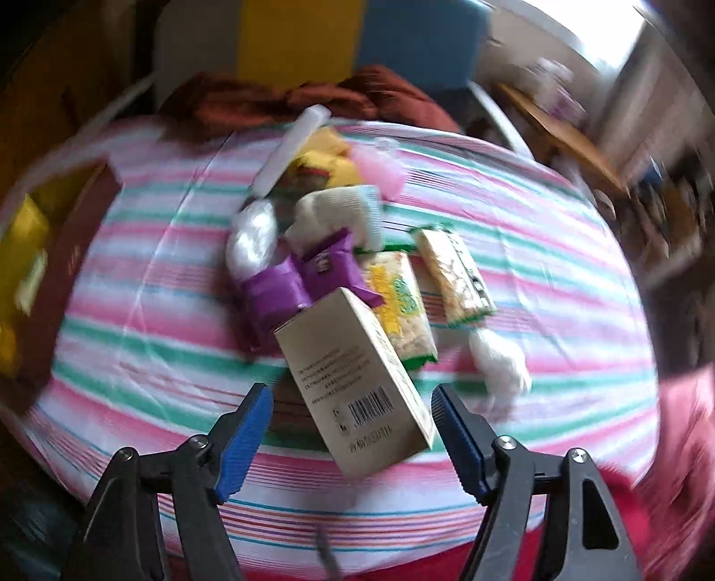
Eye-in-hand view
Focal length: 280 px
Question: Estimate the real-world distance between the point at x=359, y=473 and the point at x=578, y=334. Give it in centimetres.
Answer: 30.3 cm.

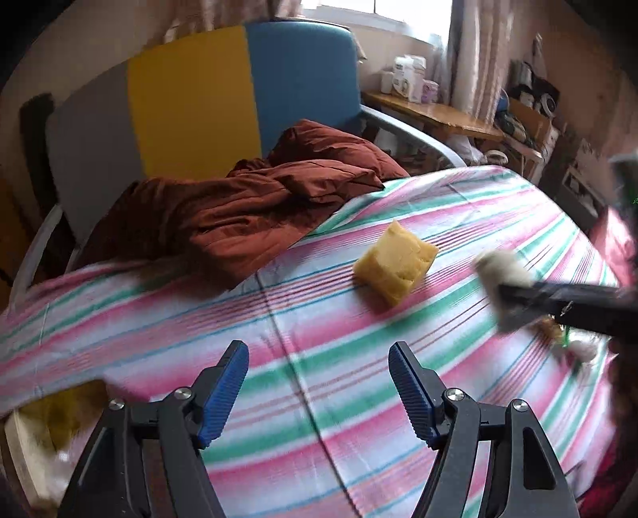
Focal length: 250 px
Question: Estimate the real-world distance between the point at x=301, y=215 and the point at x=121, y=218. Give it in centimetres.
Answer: 23.7 cm.

